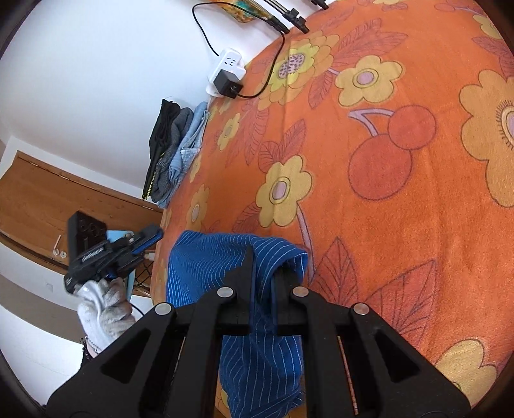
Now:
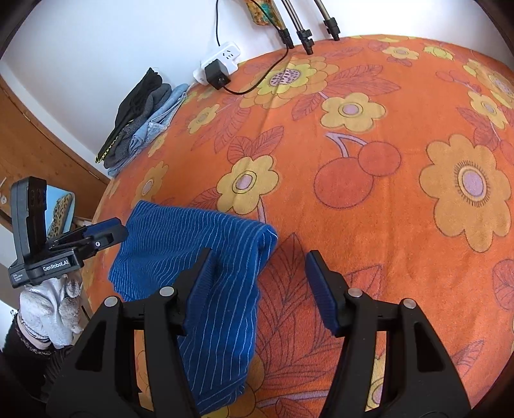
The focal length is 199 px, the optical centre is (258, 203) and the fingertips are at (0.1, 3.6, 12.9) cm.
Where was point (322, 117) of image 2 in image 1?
[339, 96]
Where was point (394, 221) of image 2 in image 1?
[443, 201]
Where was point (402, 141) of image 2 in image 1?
[431, 98]
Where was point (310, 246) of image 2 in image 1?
[356, 249]
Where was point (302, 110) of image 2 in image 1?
[318, 94]
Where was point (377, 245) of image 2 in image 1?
[428, 236]
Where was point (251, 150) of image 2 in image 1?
[279, 154]
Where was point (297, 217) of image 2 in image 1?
[338, 219]
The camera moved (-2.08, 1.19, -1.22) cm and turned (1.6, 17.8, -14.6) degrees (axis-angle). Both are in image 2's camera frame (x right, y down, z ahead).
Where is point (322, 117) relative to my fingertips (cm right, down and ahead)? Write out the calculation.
In image 1: (339, 96)
Lens distortion: too large to triangulate
Estimated depth ≈ 18.8 cm
Right of the camera ≈ 6.7 cm
Down from the camera ≈ -9.1 cm
From the fingertips = (right, down, depth) − fingertips = (6.7, -9.1, 18.8) − (0.1, 3.6, 12.9) = (6.6, -12.7, 5.9) cm
Is that point where the fingertips would close? no
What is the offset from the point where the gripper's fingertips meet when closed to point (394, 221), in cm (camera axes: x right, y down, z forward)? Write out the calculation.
In image 1: (443, 201)
Lens distortion: too large to triangulate
Estimated depth ≈ 11.0 cm
Right of the camera ≈ 9.0 cm
Down from the camera ≈ 1.2 cm
From the fingertips = (right, down, depth) − fingertips = (9.0, 1.2, 11.0) − (0.1, 3.6, 12.9) = (8.9, -2.4, -1.9) cm
Is that point where the fingertips would close? no
